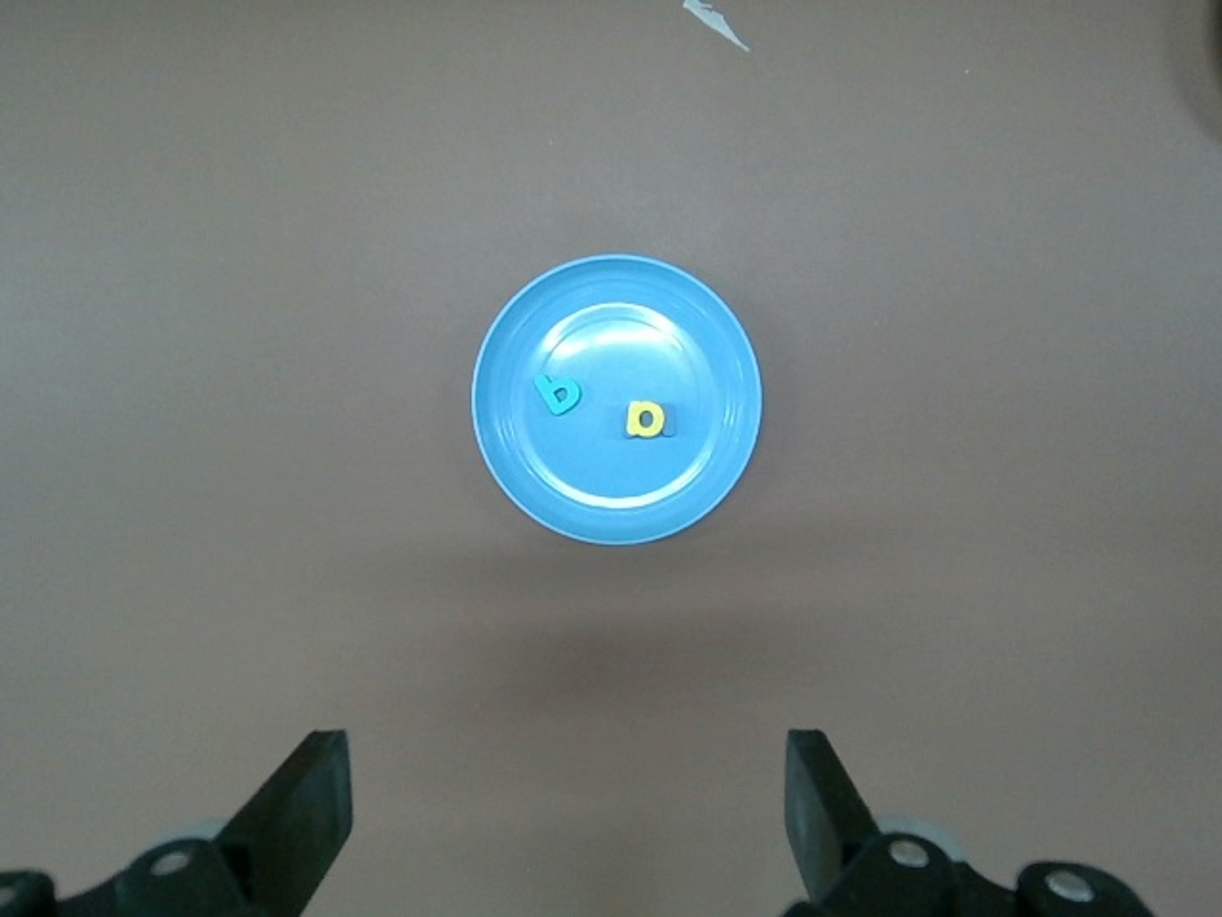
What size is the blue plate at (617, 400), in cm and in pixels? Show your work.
Actual size ≈ 19.7 cm
Edge pixels: (514, 297), (717, 501)
Size in pixels = √((717 − 514)² + (501 − 297)²) = 288 px
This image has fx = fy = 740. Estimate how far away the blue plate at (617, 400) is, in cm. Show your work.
Distance from the camera = focal length × actual size / size in pixels = 740 × 19.7 / 288 = 50.6 cm
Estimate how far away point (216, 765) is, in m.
0.570
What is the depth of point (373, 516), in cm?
54.4
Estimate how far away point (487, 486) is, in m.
0.538
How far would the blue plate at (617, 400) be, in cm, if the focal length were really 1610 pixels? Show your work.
Distance from the camera = focal length × actual size / size in pixels = 1610 × 19.7 / 288 = 110.1 cm
